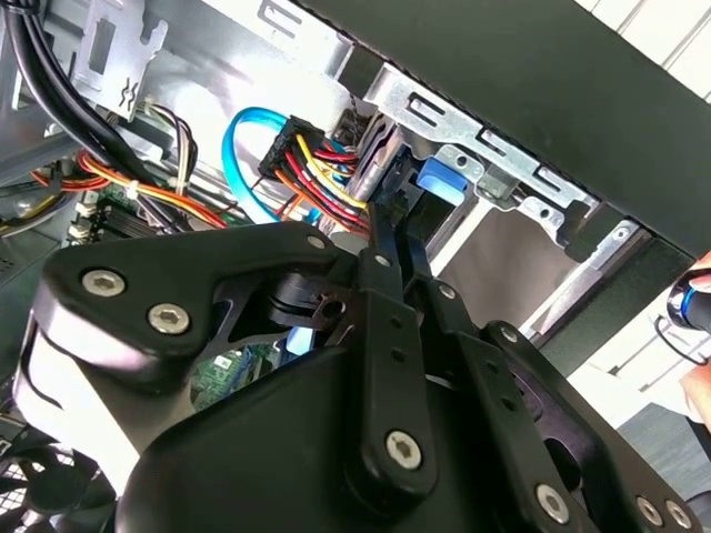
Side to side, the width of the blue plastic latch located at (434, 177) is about 1 cm.
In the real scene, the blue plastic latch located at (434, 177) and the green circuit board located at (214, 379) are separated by 32 cm, point to point.
